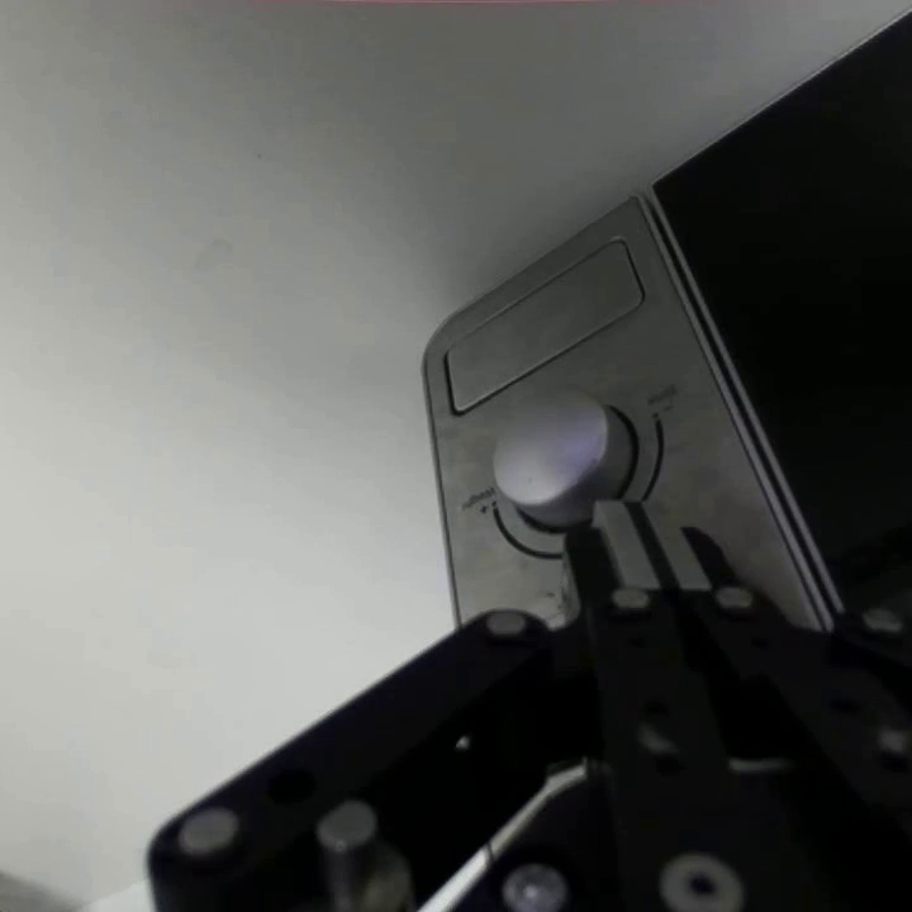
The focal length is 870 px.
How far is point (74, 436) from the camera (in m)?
0.29
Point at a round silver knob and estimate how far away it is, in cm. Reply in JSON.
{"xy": [559, 456], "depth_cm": 19.3}
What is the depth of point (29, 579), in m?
0.35
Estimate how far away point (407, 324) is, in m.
0.27
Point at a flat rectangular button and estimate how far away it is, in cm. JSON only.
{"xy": [545, 328], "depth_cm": 23.0}
